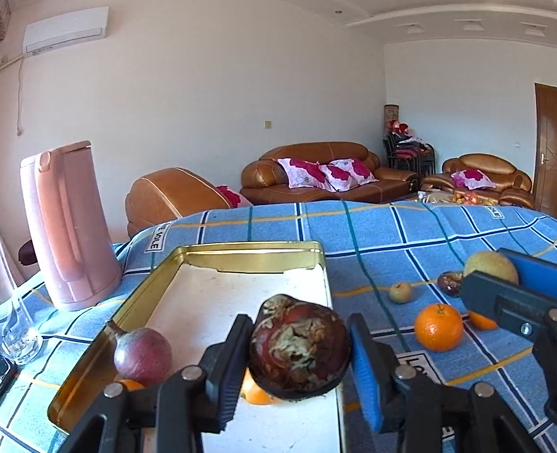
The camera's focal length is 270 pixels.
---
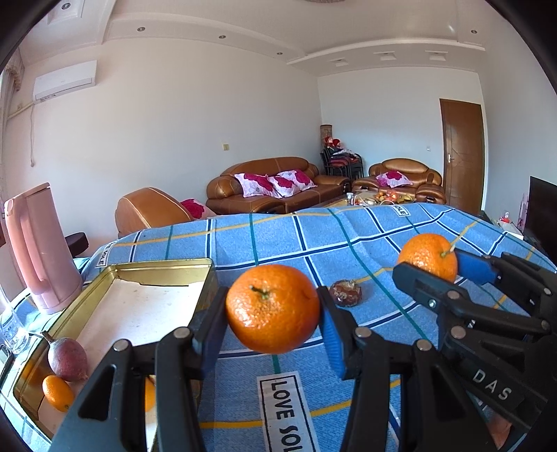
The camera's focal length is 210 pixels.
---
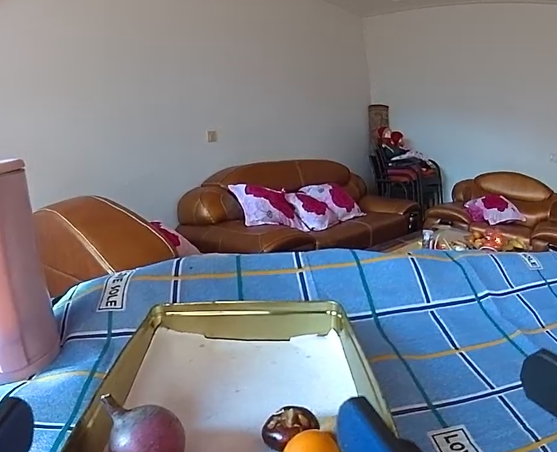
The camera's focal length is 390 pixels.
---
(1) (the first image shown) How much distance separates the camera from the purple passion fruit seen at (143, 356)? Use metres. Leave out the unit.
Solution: 0.166
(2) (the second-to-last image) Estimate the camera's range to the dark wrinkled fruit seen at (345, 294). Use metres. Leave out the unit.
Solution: 0.229
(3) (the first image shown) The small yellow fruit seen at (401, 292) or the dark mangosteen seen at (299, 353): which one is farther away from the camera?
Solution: small yellow fruit
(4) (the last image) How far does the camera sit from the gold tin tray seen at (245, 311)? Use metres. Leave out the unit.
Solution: 0.389
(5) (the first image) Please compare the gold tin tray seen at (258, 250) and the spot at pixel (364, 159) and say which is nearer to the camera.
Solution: gold tin tray seen at (258, 250)
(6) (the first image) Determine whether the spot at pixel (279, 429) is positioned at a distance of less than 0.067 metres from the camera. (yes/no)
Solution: no
